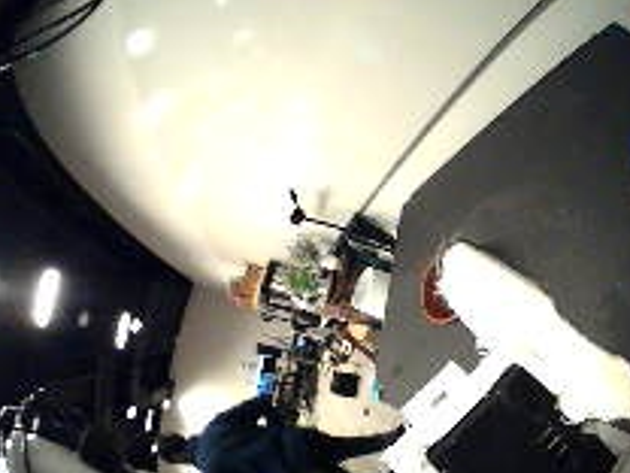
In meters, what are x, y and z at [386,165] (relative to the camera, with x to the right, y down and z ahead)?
(0.293, -0.310, 0.961)

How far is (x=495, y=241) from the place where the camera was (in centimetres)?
44.7

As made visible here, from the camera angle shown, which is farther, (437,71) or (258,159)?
(258,159)

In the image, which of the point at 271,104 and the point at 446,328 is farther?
the point at 271,104

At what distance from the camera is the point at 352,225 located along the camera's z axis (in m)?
1.369

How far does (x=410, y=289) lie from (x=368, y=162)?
56.5 cm

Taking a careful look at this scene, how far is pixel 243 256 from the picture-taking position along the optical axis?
2.706 meters

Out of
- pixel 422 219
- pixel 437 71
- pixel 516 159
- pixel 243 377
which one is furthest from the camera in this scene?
pixel 243 377

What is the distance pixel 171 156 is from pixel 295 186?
80.5 centimetres

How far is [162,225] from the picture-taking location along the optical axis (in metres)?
2.559

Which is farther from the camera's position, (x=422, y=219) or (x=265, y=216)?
(x=265, y=216)

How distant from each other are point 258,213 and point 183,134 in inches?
29.06

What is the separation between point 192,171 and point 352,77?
115.2 cm

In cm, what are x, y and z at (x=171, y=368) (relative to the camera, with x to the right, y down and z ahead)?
(-400.1, 331.3, 516.9)

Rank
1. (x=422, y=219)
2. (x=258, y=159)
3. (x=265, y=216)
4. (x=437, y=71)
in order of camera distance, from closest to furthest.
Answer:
(x=437, y=71)
(x=422, y=219)
(x=258, y=159)
(x=265, y=216)

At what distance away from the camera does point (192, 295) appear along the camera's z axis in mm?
6042

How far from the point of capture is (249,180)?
135.3 centimetres

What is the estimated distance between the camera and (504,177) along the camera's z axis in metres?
0.480

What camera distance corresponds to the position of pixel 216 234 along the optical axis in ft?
7.625

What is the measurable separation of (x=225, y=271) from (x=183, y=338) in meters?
3.487

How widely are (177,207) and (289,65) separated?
5.644 feet

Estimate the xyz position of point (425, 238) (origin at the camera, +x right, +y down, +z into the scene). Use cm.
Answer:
(39.1, -0.3, 78.0)

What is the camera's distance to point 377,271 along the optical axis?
1.384 metres
